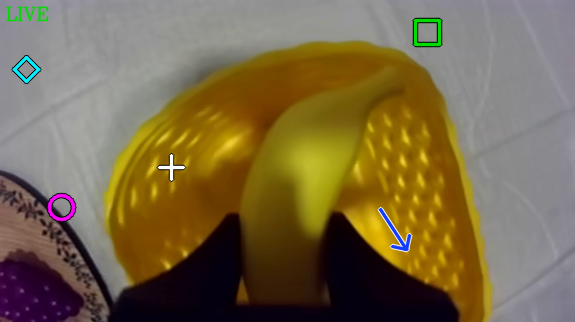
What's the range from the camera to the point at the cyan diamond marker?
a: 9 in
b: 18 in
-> a
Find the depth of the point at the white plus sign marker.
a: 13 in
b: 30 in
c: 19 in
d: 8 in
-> d
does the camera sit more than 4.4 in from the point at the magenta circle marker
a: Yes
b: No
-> a
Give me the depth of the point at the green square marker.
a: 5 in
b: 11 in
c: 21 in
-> b
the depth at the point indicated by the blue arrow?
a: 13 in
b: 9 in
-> b
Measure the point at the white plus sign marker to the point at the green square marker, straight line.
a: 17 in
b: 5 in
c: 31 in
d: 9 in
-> d
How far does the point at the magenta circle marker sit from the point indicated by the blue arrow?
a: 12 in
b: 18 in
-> a
